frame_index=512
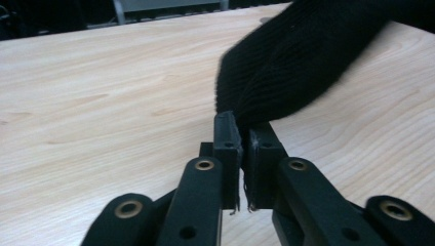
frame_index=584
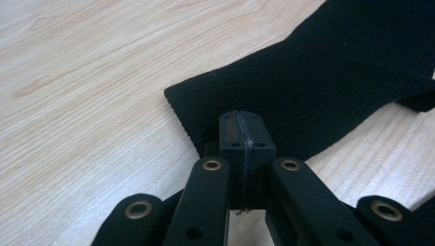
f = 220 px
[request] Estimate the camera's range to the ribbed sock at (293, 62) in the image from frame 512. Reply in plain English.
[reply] Seen from the camera, the ribbed sock at (293, 62) in the image from frame 512 lies at a depth of 87 millimeters.
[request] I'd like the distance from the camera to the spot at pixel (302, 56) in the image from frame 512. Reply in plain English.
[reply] The range from the camera to the spot at pixel (302, 56) in the image from frame 512 is 85 millimeters.
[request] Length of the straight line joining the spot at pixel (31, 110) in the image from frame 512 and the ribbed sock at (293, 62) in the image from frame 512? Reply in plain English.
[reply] The distance from the spot at pixel (31, 110) in the image from frame 512 to the ribbed sock at (293, 62) in the image from frame 512 is 256 millimeters.
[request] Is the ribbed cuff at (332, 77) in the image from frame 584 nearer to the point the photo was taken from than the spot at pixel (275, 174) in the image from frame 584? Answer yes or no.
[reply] no
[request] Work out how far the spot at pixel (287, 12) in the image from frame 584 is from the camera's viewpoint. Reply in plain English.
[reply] From where the picture was taken, the spot at pixel (287, 12) in the image from frame 584 is about 168 millimeters away.
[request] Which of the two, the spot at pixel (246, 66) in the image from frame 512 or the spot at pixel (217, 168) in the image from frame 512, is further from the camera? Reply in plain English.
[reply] Of the spot at pixel (246, 66) in the image from frame 512 and the spot at pixel (217, 168) in the image from frame 512, the camera is farther from the spot at pixel (246, 66) in the image from frame 512.
